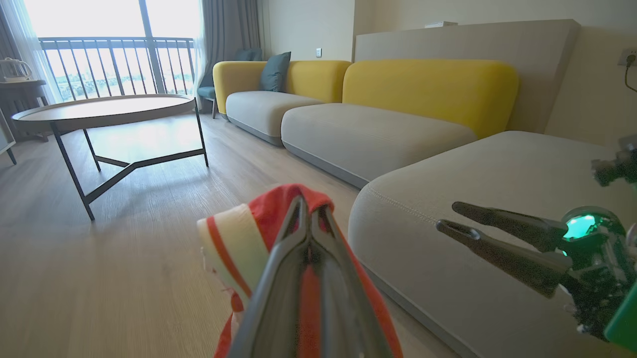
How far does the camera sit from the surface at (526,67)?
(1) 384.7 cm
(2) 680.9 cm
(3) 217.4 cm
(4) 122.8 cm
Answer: (4) 122.8 cm
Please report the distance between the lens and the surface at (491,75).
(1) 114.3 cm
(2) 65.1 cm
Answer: (1) 114.3 cm
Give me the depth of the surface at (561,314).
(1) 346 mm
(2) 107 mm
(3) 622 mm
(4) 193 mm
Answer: (1) 346 mm
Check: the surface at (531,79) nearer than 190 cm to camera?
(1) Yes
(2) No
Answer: (1) Yes
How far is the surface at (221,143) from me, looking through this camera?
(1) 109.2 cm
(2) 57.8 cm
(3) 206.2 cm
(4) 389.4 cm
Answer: (3) 206.2 cm
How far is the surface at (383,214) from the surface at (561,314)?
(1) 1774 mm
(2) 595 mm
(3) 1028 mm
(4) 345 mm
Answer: (4) 345 mm
